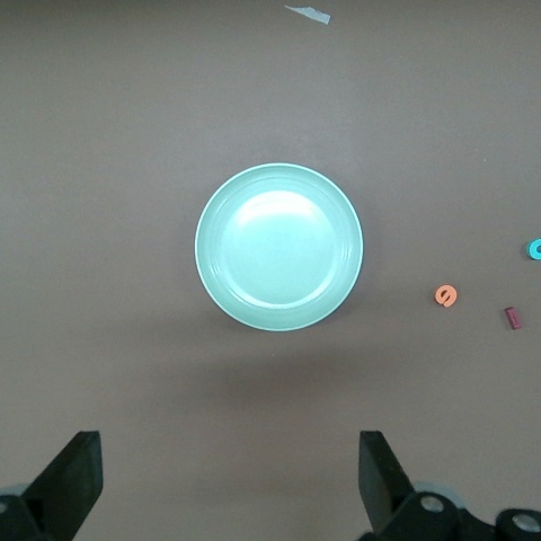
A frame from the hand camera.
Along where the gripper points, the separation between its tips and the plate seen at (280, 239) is 376 millimetres.
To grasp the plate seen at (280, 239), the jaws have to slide right.
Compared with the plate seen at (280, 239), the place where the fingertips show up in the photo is lower.
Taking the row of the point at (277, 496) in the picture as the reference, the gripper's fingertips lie above it.
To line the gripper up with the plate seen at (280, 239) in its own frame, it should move 35 millimetres right and 73 millimetres up.
